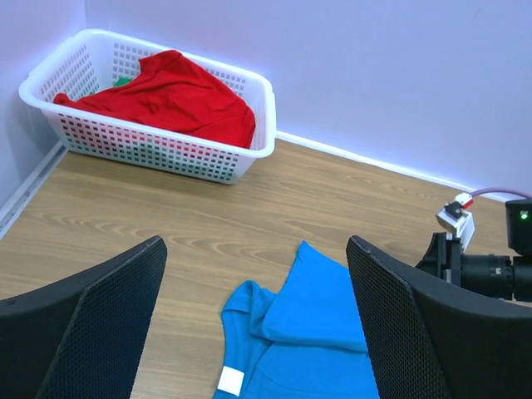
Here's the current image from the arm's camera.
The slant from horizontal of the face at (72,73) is 80°.
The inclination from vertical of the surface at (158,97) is 61°.
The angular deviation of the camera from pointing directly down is 47°.
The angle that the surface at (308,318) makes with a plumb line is 79°.
